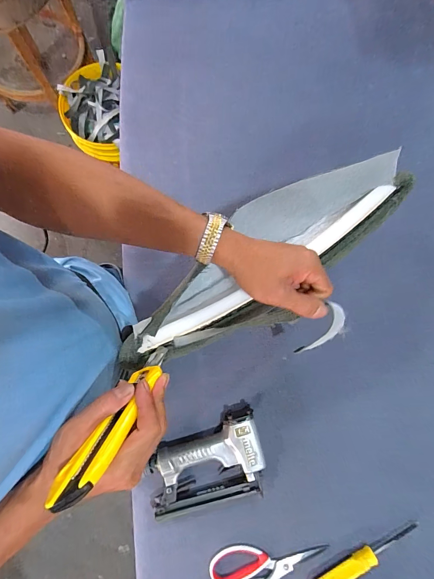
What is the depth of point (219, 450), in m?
0.48
